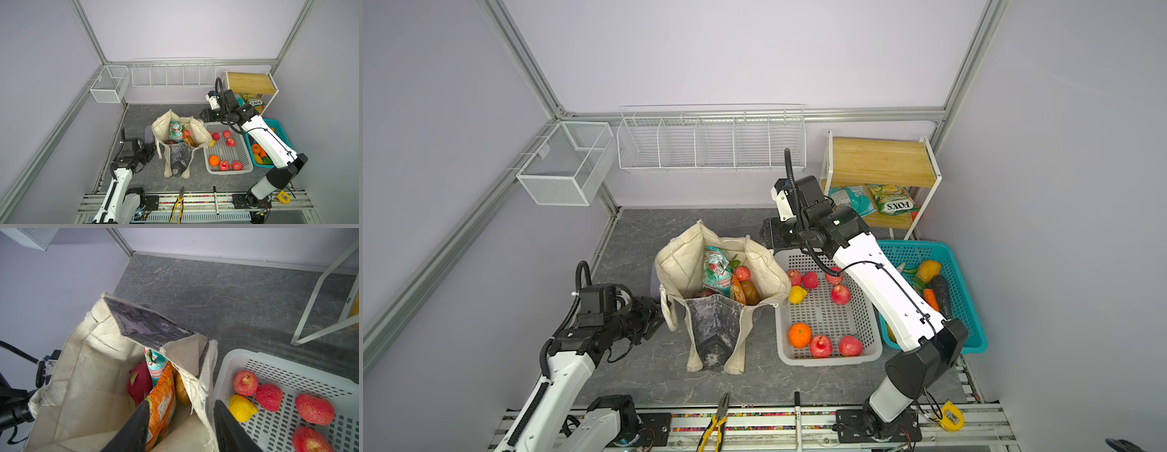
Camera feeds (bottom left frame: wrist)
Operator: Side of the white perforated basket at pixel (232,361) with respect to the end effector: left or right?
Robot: right
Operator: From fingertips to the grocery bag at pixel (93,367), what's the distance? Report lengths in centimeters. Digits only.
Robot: 28.7
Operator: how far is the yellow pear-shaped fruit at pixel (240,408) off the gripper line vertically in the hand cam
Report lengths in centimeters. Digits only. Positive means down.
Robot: +17.8
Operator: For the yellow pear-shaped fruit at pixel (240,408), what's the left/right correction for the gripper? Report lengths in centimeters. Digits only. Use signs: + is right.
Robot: +13.7
